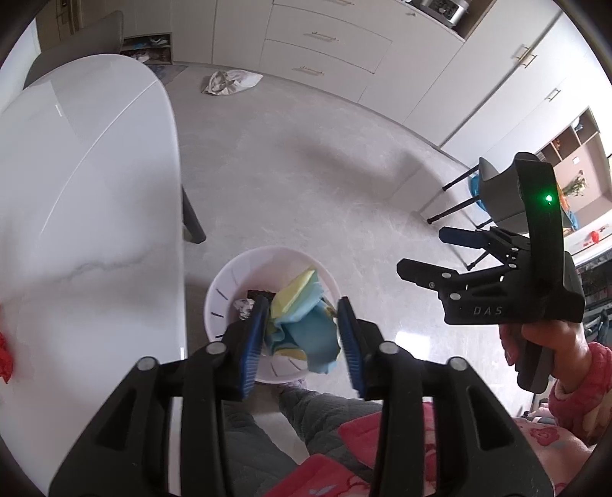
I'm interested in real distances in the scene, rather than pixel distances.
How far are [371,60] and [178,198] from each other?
163.3cm

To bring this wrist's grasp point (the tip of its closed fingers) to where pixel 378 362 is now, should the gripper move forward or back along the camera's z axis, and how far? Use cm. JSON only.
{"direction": "back", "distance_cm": 6.2}

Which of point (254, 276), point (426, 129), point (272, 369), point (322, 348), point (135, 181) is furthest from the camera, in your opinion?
point (426, 129)

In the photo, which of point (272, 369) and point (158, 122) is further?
point (272, 369)

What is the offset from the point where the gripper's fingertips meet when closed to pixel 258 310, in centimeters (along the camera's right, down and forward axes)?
(-1.9, -0.7, -2.9)

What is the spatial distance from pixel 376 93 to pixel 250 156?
1.05 m

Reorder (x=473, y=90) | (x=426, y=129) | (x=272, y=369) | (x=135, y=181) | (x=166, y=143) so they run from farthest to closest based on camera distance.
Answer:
(x=426, y=129) > (x=473, y=90) > (x=272, y=369) > (x=166, y=143) > (x=135, y=181)

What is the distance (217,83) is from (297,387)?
5.930 ft

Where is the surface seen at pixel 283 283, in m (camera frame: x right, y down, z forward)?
(-0.044, 0.084, 0.571)

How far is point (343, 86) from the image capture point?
1400mm

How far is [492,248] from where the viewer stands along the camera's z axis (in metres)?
0.17

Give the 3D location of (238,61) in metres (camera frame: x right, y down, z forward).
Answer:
(-0.476, -1.411, 1.313)

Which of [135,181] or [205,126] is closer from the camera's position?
[135,181]

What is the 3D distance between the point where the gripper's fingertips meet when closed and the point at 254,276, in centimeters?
41.7

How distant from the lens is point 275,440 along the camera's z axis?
71.9 cm

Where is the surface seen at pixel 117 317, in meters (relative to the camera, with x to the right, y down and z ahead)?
(-0.158, 0.059, 0.149)

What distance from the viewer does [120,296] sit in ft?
0.51

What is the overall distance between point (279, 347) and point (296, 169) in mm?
1169

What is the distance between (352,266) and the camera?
107.2 cm

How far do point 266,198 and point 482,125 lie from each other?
5.729 ft

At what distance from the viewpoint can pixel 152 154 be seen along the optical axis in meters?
0.21

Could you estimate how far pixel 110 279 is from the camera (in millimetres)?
157

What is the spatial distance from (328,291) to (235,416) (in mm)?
575

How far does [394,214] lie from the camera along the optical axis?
125.0 centimetres

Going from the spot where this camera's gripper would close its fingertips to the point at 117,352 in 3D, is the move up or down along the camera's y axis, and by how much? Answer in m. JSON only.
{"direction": "down", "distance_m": 0.053}

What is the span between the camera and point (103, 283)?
0.505ft

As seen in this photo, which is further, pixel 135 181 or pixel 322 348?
pixel 135 181
